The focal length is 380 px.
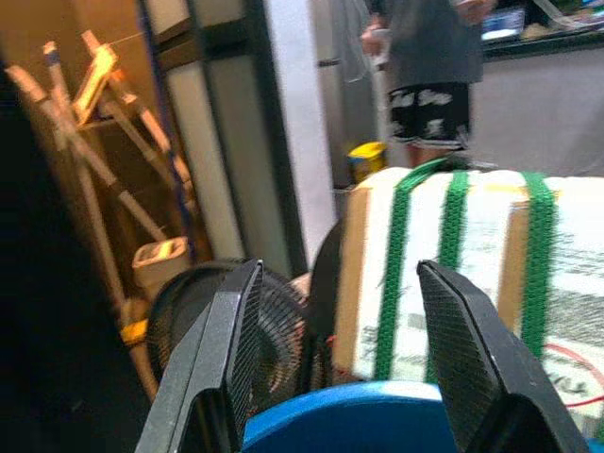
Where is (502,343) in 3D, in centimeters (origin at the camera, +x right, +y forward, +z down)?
(4.0, 7.5, 2.4)

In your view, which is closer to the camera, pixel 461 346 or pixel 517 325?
pixel 461 346

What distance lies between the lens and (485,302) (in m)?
0.085

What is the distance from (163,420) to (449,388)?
64mm

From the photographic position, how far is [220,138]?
102.2 cm

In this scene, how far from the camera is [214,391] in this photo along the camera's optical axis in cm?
6.8

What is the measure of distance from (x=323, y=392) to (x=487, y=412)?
0.204 metres

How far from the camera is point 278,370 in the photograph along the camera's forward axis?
2.018ft

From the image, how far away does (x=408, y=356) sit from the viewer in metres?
0.282

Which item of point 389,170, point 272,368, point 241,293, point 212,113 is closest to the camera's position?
point 241,293

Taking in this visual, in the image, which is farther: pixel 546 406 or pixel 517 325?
pixel 517 325

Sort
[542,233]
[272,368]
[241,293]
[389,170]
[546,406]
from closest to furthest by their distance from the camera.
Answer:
[546,406]
[241,293]
[542,233]
[389,170]
[272,368]

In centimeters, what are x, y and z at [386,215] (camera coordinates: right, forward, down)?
(6.6, 29.4, -0.5)

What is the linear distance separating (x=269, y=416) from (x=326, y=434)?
0.127 ft

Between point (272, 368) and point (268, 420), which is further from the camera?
point (272, 368)

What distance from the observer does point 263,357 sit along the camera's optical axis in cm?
62.7

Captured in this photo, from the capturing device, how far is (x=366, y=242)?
11.98 inches

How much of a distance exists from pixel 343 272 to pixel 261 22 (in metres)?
0.974

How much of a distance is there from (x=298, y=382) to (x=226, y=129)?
73.9 centimetres

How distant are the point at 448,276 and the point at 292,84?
1.175 meters

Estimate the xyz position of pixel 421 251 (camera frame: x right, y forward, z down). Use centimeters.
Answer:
(8.8, 27.8, 2.2)

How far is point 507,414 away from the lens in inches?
2.69

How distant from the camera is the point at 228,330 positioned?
0.079m
